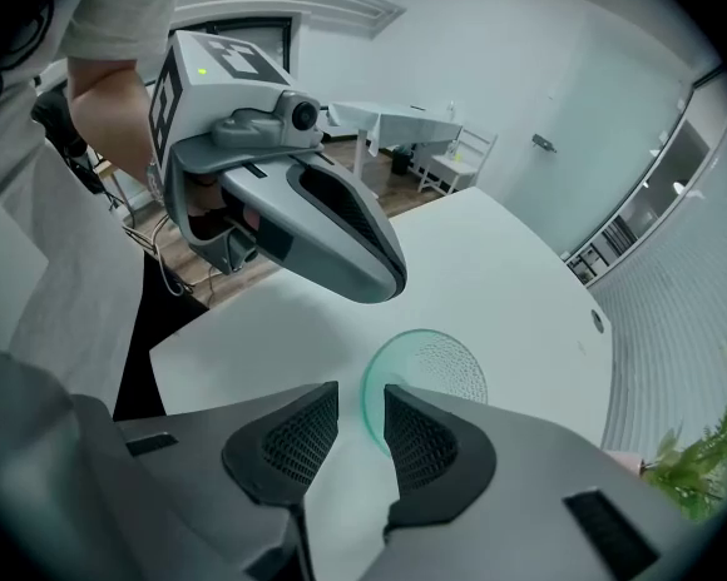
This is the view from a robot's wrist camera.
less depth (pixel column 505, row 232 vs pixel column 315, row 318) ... Pixel column 315, row 318.
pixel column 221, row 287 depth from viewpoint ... 38.8 inches.
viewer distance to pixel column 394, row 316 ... 9.1 inches.
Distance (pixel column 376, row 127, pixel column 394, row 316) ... 53.3 inches.
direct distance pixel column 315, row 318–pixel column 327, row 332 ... 0.9 inches.
